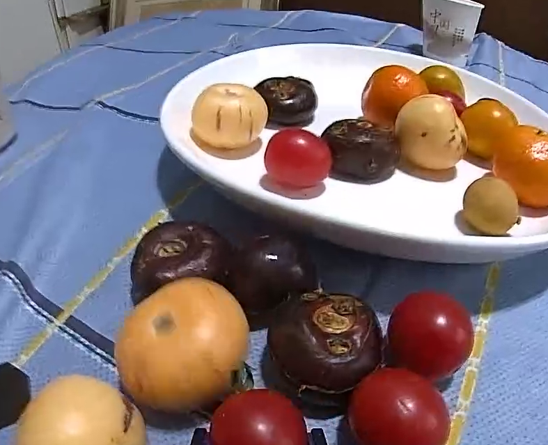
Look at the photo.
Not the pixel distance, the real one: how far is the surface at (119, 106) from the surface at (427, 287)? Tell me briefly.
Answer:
approx 280 mm
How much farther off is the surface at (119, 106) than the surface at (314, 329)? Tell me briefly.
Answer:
205 mm behind.
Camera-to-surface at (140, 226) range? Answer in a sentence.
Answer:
That's 206 mm.
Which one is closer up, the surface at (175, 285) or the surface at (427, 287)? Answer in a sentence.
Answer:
That's the surface at (175, 285).
